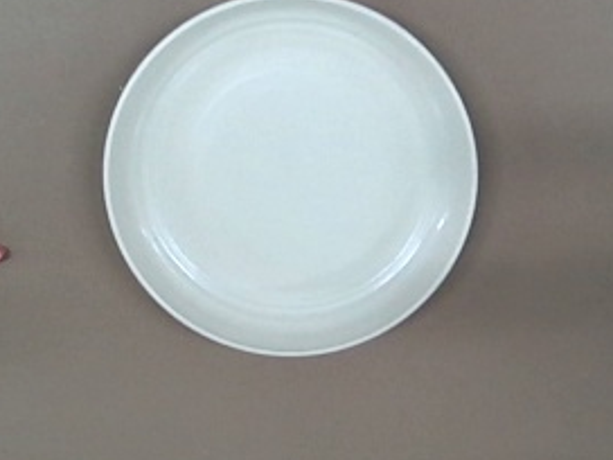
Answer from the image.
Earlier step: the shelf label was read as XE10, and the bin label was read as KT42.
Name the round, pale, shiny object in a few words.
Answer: A plate
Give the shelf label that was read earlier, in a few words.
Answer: The shelf label was XE10.
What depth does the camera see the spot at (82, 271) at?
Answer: 50.6cm
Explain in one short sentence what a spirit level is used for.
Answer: A spirit level is used to check whether a surface is perfectly horizontal or vertical.
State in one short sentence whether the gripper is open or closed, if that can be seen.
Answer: The gripper can't be seen clearly enough to tell whether it is open or closed.
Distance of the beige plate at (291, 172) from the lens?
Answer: 48.2cm
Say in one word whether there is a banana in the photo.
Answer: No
